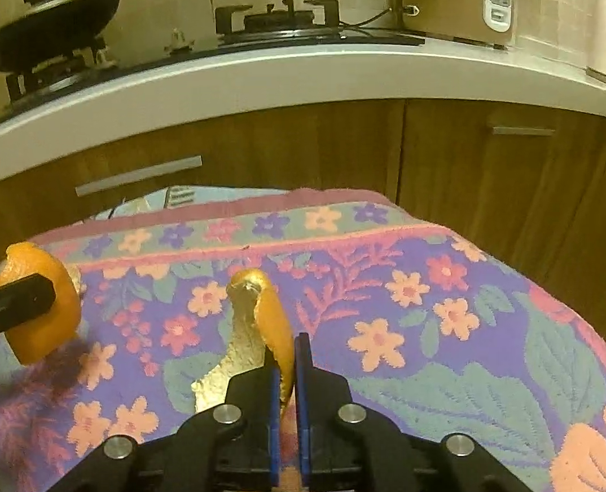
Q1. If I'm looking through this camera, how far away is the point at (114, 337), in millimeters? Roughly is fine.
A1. I'd say 185 millimetres.

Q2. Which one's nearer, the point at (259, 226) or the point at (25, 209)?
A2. Looks like the point at (259, 226).

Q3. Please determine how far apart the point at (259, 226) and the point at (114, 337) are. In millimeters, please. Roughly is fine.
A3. Around 132 millimetres.

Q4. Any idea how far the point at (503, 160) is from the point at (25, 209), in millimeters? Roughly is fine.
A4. I'd say 631 millimetres.

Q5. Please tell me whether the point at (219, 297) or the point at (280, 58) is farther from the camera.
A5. The point at (280, 58) sits farther back.

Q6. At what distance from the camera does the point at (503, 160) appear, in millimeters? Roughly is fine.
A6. The depth is 435 millimetres.

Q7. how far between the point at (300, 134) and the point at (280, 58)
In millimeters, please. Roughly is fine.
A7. About 86 millimetres apart.

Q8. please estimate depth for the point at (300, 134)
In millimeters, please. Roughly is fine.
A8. 352 millimetres, roughly.

